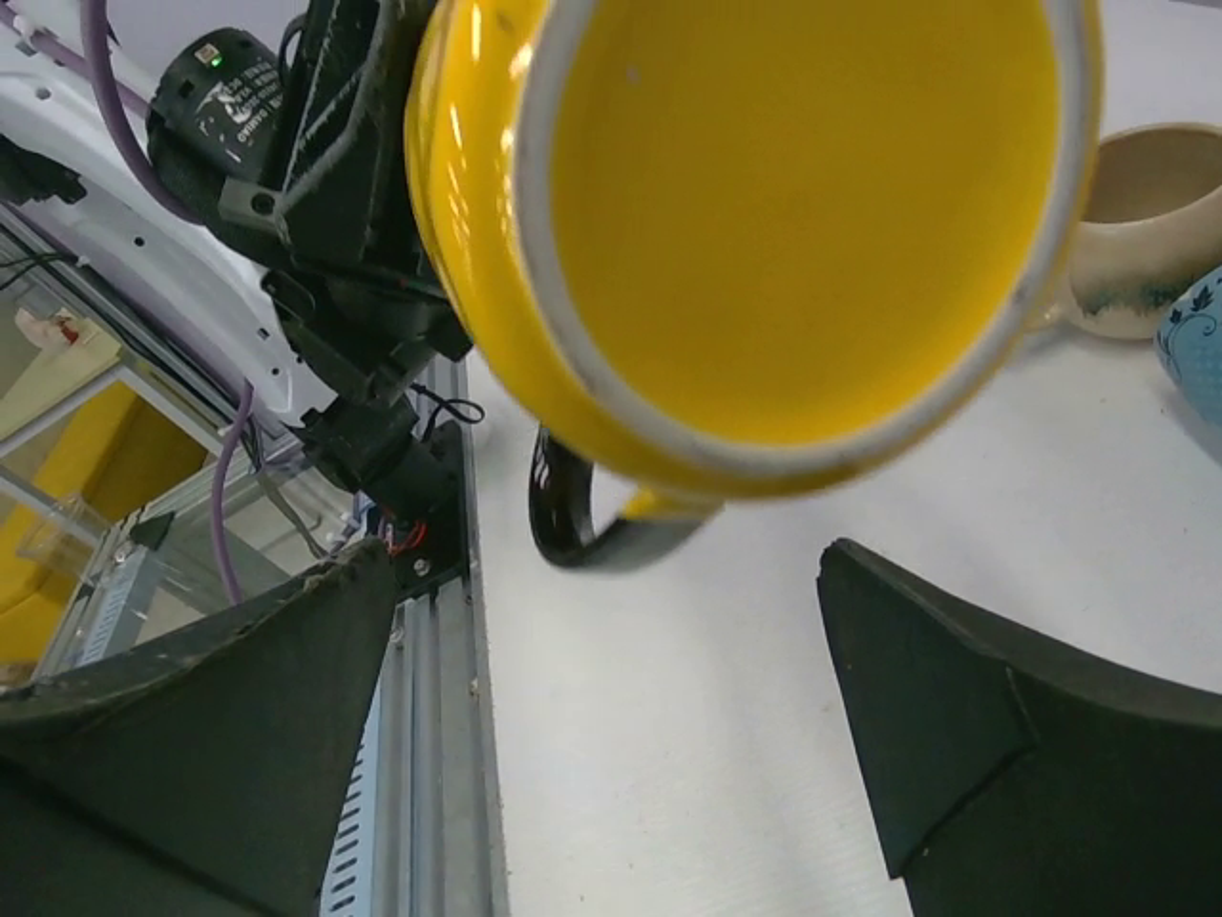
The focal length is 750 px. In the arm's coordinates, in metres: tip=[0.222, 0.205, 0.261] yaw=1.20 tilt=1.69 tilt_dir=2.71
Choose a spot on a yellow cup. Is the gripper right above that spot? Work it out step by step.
Yellow cup: pixel (739, 237)
Going straight down, the gripper lands at: (892, 904)
Offset right in the image ≈ 0.050 m (measured parallel to the ground, though from here the point appears left of the landing spot)
Offset up in the image ≈ -0.021 m (measured parallel to the ground, though from here the point appears above the landing spot)
Image right, in the arm's axes = (cos(yaw), sin(yaw)) = (cos(1.20), sin(1.20)) = (0.362, 0.932)
Image up, in the arm's axes = (-sin(yaw), cos(yaw)) = (-0.932, 0.362)
Move = offset right × image right + offset up × image up = 0.050 × (0.362, 0.932) + (-0.021) × (-0.932, 0.362) = (0.038, 0.039) m
Target = tip + move = (0.222, 0.205) + (0.038, 0.039) = (0.260, 0.244) m
Distance to move = √(0.038² + 0.039²) = 0.054 m
Lined up (within 0.02 m)? 0.054 ≥ 0.02, so no
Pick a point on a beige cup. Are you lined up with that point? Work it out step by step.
Beige cup: pixel (1148, 239)
Going straight down, the gripper lands at: (892, 904)
Offset right in the image ≈ 0.206 m
Offset up in the image ≈ 0.237 m
Image right, in the arm's axes = (cos(yaw), sin(yaw)) = (cos(1.20), sin(1.20)) = (0.362, 0.932)
Image up, in the arm's axes = (-sin(yaw), cos(yaw)) = (-0.932, 0.362)
Move = offset right × image right + offset up × image up = 0.206 × (0.362, 0.932) + 0.237 × (-0.932, 0.362) = (-0.146, 0.278) m
Target = tip + move = (0.222, 0.205) + (-0.146, 0.278) = (0.076, 0.483) m
Distance to move = √((-0.146)² + 0.278²) = 0.314 m
Lined up (within 0.02 m)? 0.314 ≥ 0.02, so no
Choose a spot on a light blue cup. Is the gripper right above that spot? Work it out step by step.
Light blue cup: pixel (1190, 339)
Going straight down, the gripper lands at: (892, 904)
Offset right in the image ≈ 0.197 m
Offset up in the image ≈ 0.183 m
Image right, in the arm's axes = (cos(yaw), sin(yaw)) = (cos(1.20), sin(1.20)) = (0.362, 0.932)
Image up, in the arm's axes = (-sin(yaw), cos(yaw)) = (-0.932, 0.362)
Move = offset right × image right + offset up × image up = 0.197 × (0.362, 0.932) + 0.183 × (-0.932, 0.362) = (-0.099, 0.250) m
Target = tip + move = (0.222, 0.205) + (-0.099, 0.250) = (0.123, 0.455) m
Distance to move = √((-0.099)² + 0.250²) = 0.269 m
Lined up (within 0.02 m)? 0.269 ≥ 0.02, so no
